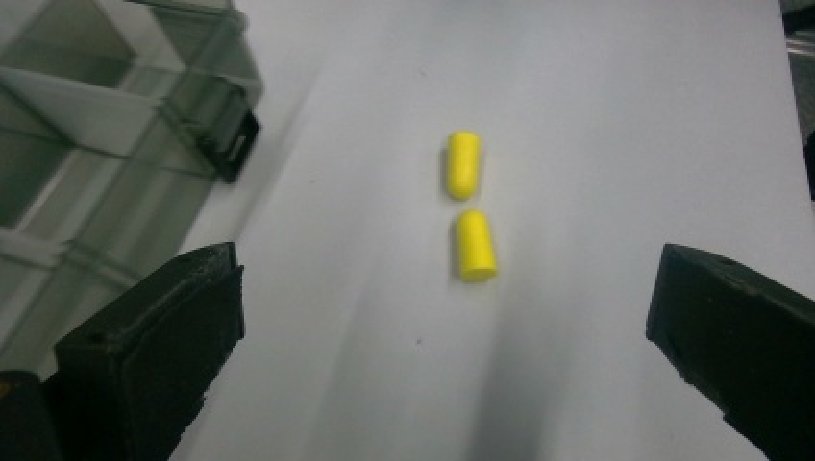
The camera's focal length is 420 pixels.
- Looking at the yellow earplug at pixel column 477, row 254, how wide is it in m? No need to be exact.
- 0.01m.
